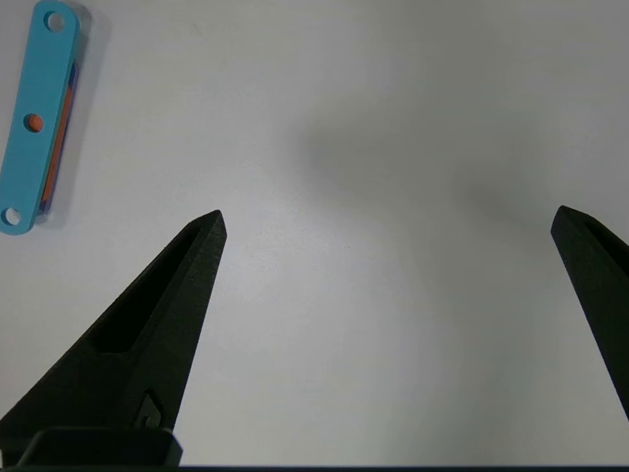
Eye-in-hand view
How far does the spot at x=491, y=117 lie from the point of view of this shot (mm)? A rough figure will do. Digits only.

232

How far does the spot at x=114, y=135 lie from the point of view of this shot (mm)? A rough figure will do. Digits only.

240

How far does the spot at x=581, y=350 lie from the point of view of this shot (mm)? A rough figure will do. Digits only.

255

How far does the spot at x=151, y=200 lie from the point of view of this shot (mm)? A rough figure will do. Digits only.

246

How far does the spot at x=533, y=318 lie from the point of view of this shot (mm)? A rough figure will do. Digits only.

252

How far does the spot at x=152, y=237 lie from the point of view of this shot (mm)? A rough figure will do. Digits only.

250

